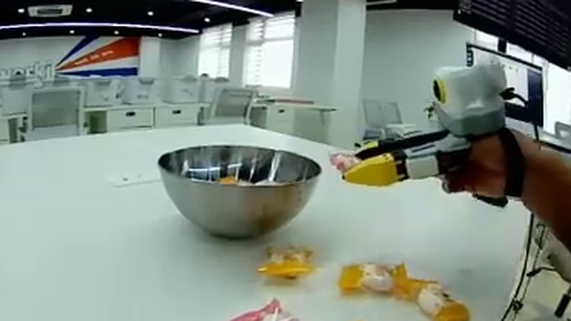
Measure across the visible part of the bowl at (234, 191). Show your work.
Real size ≈ 15.7 cm
Edge pixels: (166, 191), (312, 191)
Size in pixels = 312 - 166 = 146 px
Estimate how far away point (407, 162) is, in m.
0.29
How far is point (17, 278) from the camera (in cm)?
24.6
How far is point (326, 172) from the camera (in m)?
0.73
